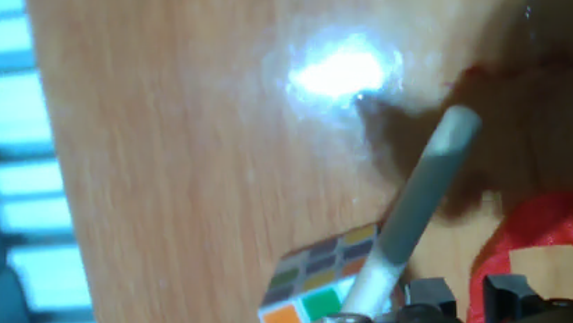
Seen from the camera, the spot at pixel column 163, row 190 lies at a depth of 328 millimeters.
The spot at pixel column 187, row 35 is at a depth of 306 millimeters.
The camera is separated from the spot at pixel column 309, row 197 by 314 millimeters.
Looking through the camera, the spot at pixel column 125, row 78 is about 317 millimeters away.
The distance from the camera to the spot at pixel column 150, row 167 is 326 millimeters.
